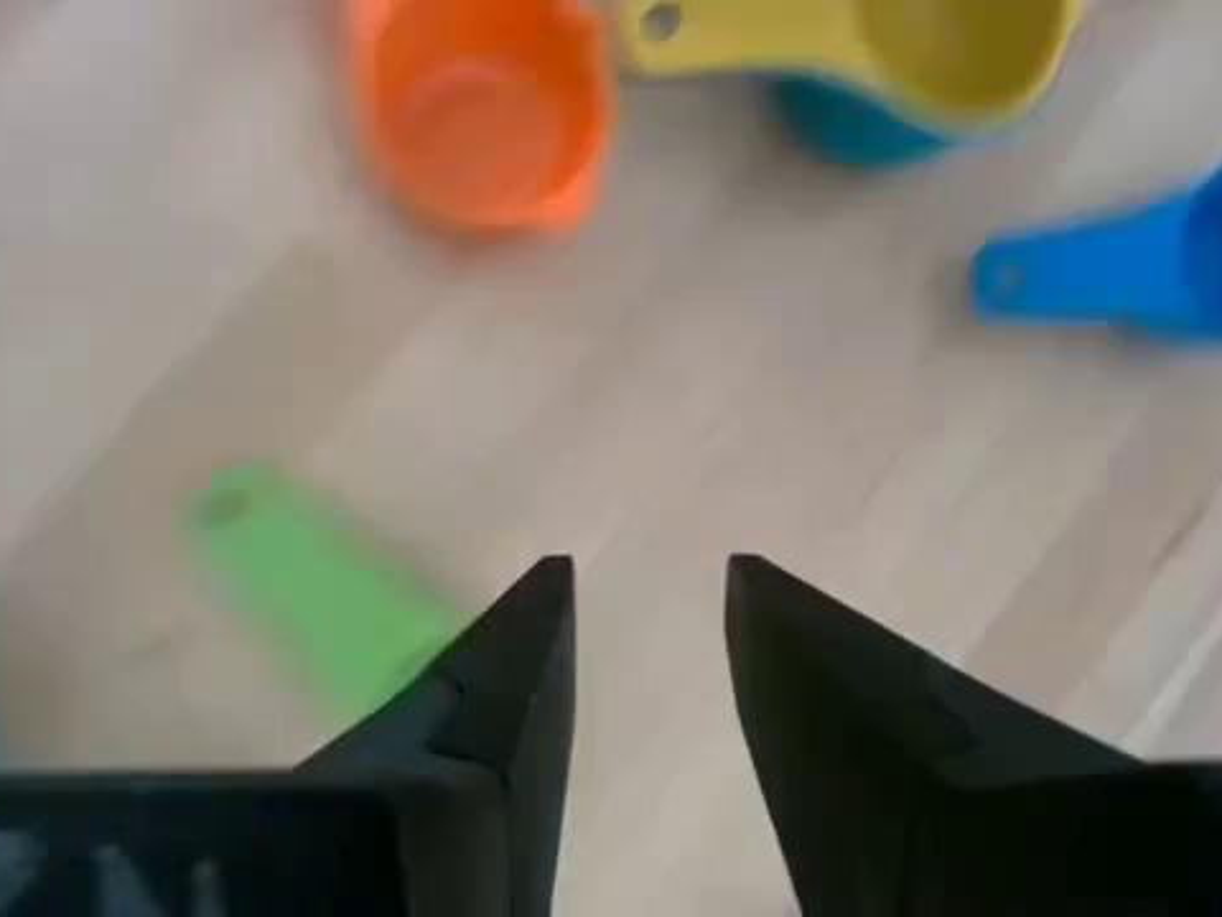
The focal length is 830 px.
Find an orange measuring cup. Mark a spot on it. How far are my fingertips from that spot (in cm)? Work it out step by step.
Where the fingertips would meet: at (655, 598), depth ≈ 10.9 cm
Orange measuring cup: at (479, 72), depth ≈ 26.9 cm
Ahead = object depth − fingertip depth = 26.9 − 10.9 = 16.0 cm
Right of the fingertips ≈ -4.2 cm
Down from the fingertips ≈ -14.4 cm
Straight-line distance = √(ahead² + right² + down²) = √(16.0² + (-4.2)² + (-14.4)²) = 21.9 cm
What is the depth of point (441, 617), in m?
0.26
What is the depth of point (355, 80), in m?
0.26
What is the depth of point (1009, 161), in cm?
31.8
